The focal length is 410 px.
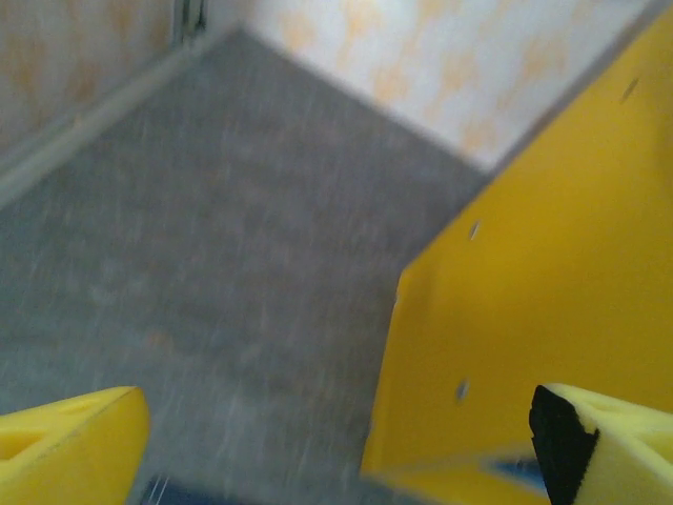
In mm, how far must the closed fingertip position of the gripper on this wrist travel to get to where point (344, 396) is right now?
279

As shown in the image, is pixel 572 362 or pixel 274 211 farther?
pixel 274 211

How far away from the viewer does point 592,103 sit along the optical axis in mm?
237

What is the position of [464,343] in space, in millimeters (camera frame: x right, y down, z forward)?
(85, 57, 263)

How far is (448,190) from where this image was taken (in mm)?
544

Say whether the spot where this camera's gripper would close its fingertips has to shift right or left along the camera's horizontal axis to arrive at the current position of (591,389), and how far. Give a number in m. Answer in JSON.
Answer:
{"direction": "right", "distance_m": 0.099}

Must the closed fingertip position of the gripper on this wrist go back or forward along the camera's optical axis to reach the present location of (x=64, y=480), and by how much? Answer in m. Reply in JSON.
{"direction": "back", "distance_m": 0.024}

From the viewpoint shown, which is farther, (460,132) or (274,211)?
(460,132)

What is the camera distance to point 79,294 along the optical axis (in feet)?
1.072

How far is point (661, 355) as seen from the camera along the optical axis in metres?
0.139

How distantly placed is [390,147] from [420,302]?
10.30 inches

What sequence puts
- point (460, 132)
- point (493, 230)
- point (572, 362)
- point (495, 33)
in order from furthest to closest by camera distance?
1. point (460, 132)
2. point (495, 33)
3. point (493, 230)
4. point (572, 362)

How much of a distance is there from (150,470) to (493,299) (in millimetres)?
258

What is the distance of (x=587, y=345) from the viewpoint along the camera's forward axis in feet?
0.558

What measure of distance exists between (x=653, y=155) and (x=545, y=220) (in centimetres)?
6.4

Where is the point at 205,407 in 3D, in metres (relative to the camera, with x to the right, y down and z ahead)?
(-0.097, 0.119, 0.317)

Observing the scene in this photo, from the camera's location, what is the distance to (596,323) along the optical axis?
17.0cm

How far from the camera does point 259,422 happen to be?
0.325 meters

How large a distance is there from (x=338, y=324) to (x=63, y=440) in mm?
328

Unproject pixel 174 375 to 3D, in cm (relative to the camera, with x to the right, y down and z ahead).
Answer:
(-12.2, 9.5, 32.0)

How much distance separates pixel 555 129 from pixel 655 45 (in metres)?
0.068

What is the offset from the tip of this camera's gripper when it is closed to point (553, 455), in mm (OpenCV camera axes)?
(44, 6, -10)

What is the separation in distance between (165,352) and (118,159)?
0.200 m

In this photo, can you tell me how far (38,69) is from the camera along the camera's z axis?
397mm

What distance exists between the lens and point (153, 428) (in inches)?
11.72

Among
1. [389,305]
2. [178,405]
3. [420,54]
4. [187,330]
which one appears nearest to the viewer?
[178,405]
